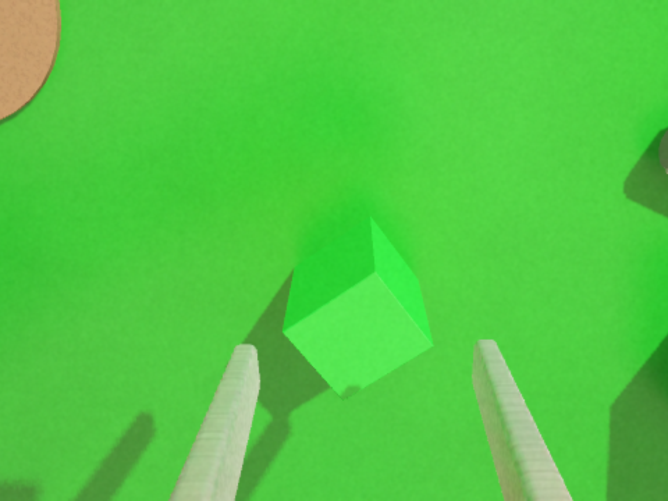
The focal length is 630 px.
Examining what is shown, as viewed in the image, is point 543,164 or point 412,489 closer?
point 543,164

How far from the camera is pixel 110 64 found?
0.263 meters

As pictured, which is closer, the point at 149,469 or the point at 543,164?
the point at 543,164

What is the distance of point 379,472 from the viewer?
0.345 metres

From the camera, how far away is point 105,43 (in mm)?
260

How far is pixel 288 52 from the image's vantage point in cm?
25.9

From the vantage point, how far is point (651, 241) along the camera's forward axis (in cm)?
28.8

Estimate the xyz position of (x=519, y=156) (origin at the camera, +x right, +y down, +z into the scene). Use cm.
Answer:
(8.2, -4.1, 27.4)

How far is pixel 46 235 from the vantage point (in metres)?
0.294

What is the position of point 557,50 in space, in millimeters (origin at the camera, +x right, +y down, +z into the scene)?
(92, -83, 256)

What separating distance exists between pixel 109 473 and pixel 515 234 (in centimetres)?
25.1

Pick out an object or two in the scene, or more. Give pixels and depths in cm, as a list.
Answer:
- block (356, 311): 23.7 cm

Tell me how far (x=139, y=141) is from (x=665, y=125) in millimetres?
228

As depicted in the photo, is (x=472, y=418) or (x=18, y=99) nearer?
(x=18, y=99)

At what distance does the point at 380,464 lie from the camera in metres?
0.343

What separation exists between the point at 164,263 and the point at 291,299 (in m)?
0.072

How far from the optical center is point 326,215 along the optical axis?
287mm

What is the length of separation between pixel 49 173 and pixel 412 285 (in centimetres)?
16.7
